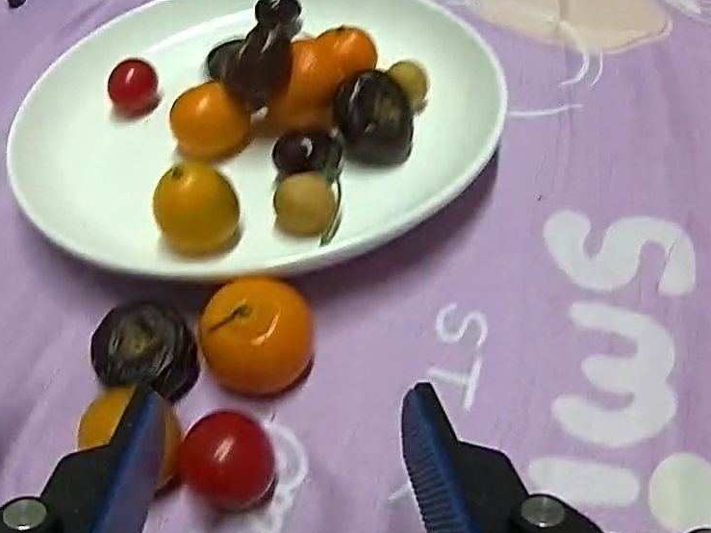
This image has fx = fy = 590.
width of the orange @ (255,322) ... 3.9 cm
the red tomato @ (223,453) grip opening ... 3.2 cm
